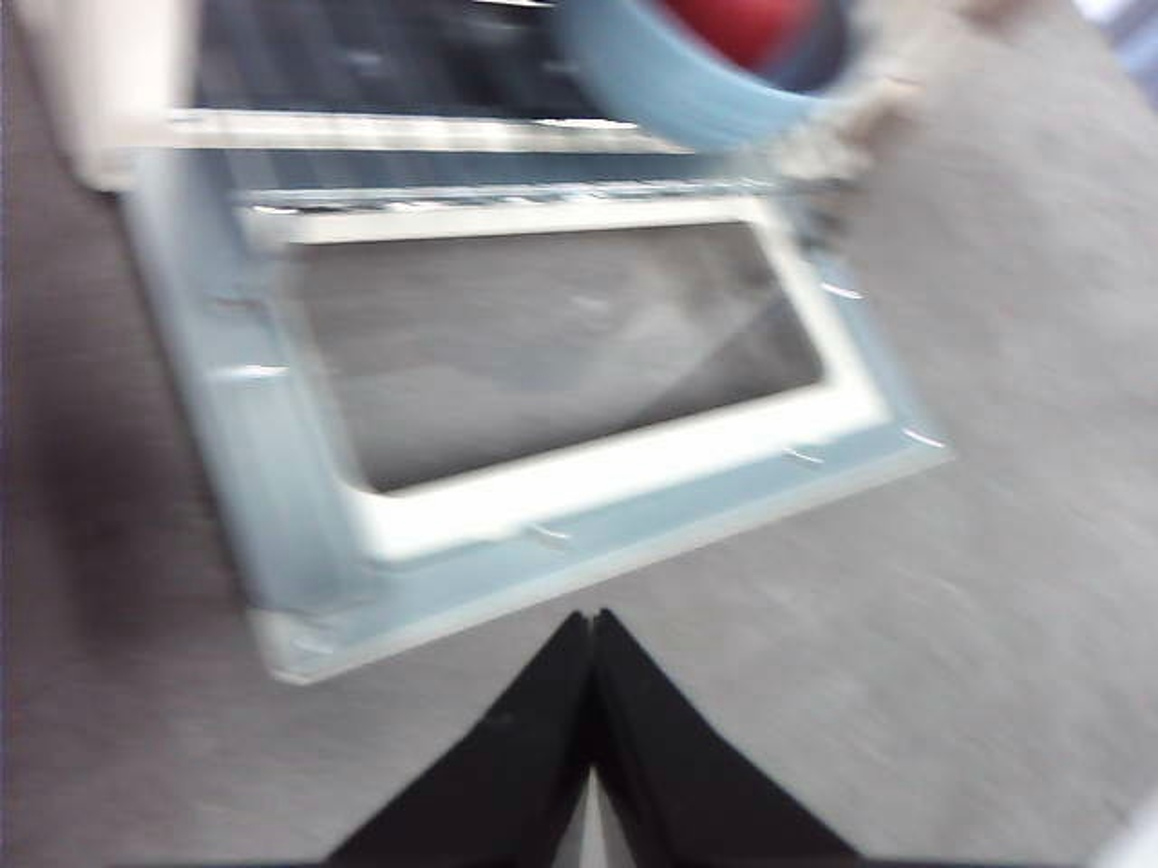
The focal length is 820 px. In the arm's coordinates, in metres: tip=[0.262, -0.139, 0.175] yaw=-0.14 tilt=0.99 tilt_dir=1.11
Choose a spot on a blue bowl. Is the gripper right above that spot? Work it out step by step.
Blue bowl: at (645, 67)
Going straight down, the gripper lands at: (368, 795)
Offset right in the image ≈ 0.046 m
Offset up in the image ≈ 0.244 m
Image right, in the arm's axes = (cos(yaw), sin(yaw)) = (cos(-0.14), sin(-0.14)) = (0.990, -0.140)
Image up, in the arm's axes = (-sin(yaw), cos(yaw)) = (0.140, 0.990)
Move = offset right × image right + offset up × image up = 0.046 × (0.990, -0.140) + 0.244 × (0.140, 0.990) = (0.080, 0.235) m
New position = tip + move = (0.262, -0.139) + (0.080, 0.235) = (0.342, 0.096) m
Distance to move = √(0.080² + 0.235²) = 0.248 m
Lined up (within 0.02 m)? 0.248 ≥ 0.02, so no
